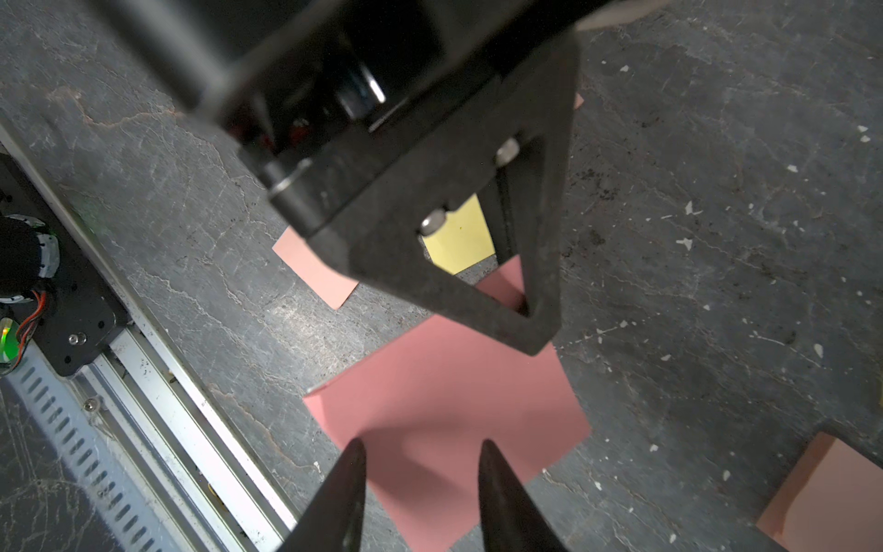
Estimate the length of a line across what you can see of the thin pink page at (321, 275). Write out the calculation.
Actual size ≈ 7.3 cm
Edges: (278, 240), (347, 297)
Size in pixels = √((347 − 278)² + (297 − 240)²) = 89 px
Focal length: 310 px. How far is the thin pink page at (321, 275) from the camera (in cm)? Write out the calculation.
Depth = focal length × actual size / size in pixels = 310 × 7.3 / 89 = 25.4 cm
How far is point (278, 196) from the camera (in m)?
0.053
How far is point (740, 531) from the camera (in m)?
0.220
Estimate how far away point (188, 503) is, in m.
0.251
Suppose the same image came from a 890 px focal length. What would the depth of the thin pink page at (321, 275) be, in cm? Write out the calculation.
Depth = focal length × actual size / size in pixels = 890 × 7.3 / 89 = 73.0 cm
